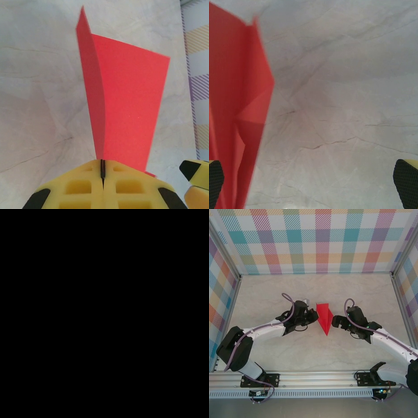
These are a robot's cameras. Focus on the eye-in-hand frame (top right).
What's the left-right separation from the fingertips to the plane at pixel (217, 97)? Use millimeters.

Left: 78 mm.

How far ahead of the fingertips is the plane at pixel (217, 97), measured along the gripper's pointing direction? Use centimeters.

7.1 cm.

